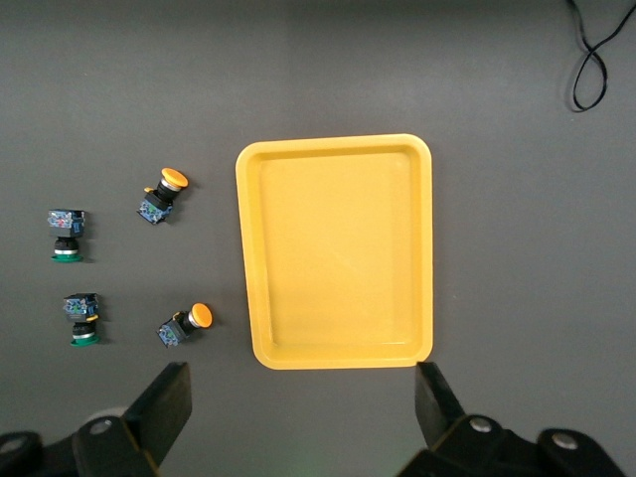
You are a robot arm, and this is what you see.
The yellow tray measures 267 millimetres across.
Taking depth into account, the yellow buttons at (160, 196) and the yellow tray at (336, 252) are 266 millimetres apart.
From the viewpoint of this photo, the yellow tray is 569 millimetres away.
